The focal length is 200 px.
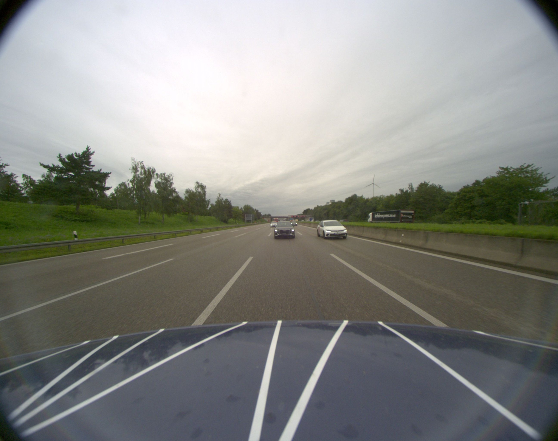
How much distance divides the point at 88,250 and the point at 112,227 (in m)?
18.8

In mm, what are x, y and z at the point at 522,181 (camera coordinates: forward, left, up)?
(32817, -40532, 6849)

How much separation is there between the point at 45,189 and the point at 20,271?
24.1m

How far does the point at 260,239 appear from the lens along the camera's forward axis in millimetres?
17740

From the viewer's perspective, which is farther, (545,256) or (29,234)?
(29,234)

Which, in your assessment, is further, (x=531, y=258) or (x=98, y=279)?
(x=98, y=279)

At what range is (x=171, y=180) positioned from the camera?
139 ft

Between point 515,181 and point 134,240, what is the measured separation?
56462mm

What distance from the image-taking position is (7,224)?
18035 millimetres

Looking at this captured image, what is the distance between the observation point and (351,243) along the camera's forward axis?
1298 centimetres

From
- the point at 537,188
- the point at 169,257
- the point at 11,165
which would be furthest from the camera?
the point at 11,165

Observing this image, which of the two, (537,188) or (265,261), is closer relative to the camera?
(265,261)

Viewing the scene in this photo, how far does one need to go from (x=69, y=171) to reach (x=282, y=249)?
3164cm

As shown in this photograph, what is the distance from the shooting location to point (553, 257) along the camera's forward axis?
4765 mm

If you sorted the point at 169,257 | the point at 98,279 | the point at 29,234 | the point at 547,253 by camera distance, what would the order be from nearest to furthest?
the point at 547,253 < the point at 98,279 < the point at 169,257 < the point at 29,234

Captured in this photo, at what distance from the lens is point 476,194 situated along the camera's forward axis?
37.6 metres

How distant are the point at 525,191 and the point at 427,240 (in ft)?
141

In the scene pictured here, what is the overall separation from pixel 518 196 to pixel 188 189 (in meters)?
69.0

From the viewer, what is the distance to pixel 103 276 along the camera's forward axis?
660 cm

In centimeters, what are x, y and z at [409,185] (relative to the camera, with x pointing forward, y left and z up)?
(6114, -4045, 1153)

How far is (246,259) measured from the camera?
8.73 meters

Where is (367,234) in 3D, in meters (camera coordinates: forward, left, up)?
(15.12, -6.75, -0.93)

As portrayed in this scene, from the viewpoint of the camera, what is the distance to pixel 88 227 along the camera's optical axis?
959 inches
